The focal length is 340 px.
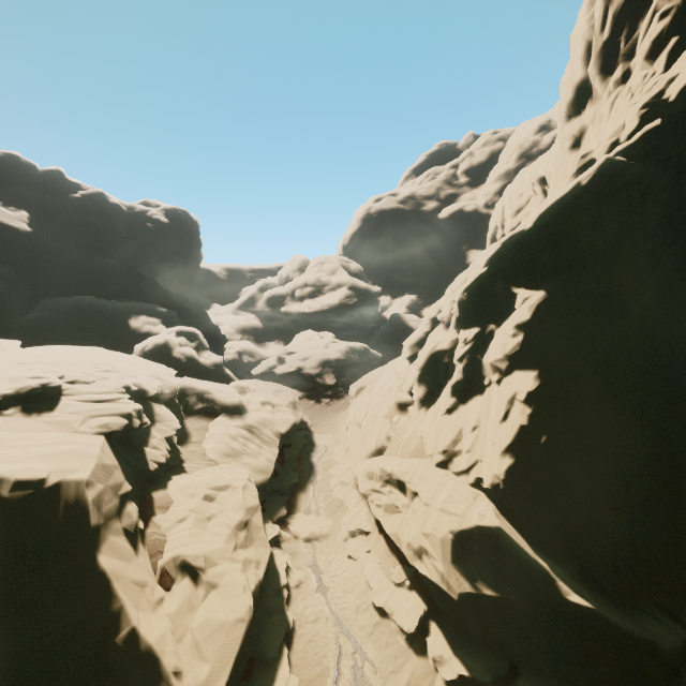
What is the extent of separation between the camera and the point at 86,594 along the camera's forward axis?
10625 mm

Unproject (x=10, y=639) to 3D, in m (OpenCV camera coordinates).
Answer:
(-9.00, 8.01, 9.27)

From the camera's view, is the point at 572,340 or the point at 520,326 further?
the point at 520,326

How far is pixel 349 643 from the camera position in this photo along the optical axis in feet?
46.9

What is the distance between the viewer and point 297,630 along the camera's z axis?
48.0 ft

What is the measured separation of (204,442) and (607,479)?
22387 mm

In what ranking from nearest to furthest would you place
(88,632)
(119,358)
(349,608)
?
(88,632) → (349,608) → (119,358)

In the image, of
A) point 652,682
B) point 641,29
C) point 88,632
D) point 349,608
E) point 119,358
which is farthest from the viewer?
point 119,358

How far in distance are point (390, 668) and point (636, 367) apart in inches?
577

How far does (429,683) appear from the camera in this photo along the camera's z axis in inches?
509

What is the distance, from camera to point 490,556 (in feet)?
44.5

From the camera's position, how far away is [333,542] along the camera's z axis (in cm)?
2064

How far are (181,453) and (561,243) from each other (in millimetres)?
22882

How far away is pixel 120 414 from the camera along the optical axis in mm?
16797

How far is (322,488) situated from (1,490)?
61.6ft

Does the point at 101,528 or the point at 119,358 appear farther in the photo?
the point at 119,358

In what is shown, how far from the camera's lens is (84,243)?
51.0 metres

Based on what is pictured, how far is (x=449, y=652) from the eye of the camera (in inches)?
534

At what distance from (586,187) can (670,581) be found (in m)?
14.5

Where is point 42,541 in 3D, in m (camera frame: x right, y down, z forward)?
(-9.39, 6.21, 10.71)

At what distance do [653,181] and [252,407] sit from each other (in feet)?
95.1

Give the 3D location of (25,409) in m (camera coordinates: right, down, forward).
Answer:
(-13.84, 2.92, 14.94)

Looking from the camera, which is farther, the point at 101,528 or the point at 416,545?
the point at 416,545
